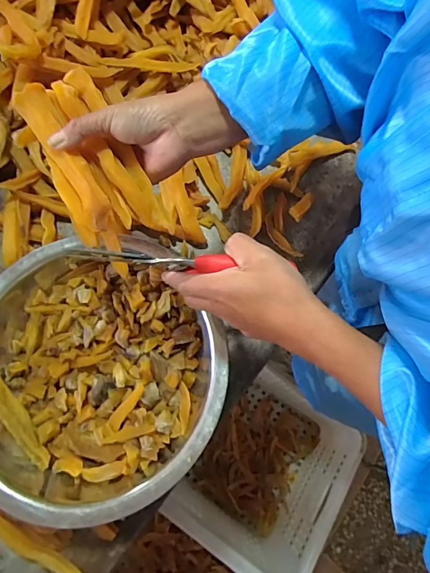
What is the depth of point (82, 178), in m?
0.328
